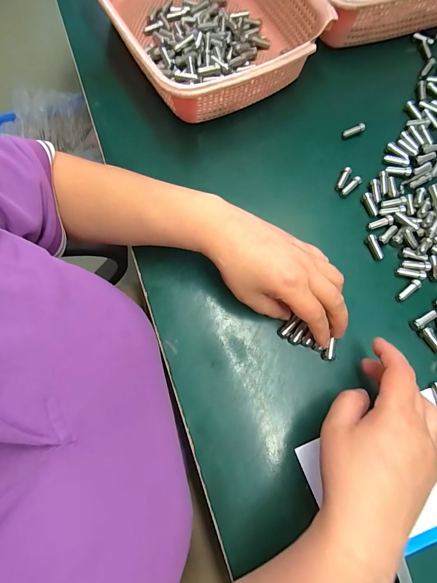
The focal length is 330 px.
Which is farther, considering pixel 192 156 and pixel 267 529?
pixel 192 156

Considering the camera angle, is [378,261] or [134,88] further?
[134,88]

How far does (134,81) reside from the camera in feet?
1.35

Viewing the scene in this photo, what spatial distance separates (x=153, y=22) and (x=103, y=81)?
107 millimetres

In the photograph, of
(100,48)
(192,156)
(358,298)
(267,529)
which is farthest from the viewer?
(100,48)

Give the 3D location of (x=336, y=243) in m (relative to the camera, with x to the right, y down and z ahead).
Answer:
(0.127, -0.052, 0.352)

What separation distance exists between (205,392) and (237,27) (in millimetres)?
439

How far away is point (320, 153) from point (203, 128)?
0.460 feet

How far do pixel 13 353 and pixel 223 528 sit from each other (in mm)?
219

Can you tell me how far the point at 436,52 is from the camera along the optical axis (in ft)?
1.37

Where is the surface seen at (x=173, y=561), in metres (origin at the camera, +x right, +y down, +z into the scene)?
(-0.031, 0.188, 0.229)

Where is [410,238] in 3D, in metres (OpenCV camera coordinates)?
(0.198, -0.055, 0.336)

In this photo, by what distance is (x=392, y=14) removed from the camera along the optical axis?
38.0 centimetres

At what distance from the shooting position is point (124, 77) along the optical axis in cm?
41.6

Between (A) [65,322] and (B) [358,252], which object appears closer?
(A) [65,322]

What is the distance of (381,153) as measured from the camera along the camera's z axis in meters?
0.37

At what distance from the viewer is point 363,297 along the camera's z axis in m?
0.34

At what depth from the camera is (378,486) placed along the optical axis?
0.20 m

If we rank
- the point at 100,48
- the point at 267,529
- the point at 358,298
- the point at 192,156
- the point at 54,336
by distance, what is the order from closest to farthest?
the point at 54,336 < the point at 267,529 < the point at 358,298 < the point at 192,156 < the point at 100,48

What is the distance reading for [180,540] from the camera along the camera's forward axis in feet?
0.79

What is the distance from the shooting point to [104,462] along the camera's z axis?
0.21m

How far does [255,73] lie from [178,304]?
9.53 inches

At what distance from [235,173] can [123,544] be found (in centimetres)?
33.8
